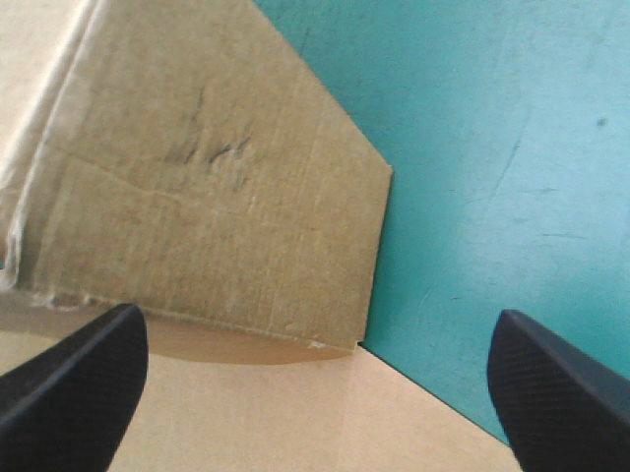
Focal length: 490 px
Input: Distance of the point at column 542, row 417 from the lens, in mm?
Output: About 98 millimeters from the camera.
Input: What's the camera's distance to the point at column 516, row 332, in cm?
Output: Approximately 10.8 centimeters.
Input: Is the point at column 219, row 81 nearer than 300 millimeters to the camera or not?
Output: yep
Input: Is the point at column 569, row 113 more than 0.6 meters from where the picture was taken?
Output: nope
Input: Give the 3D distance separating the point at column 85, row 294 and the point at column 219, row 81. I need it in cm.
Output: That's roughly 6.8 centimeters.
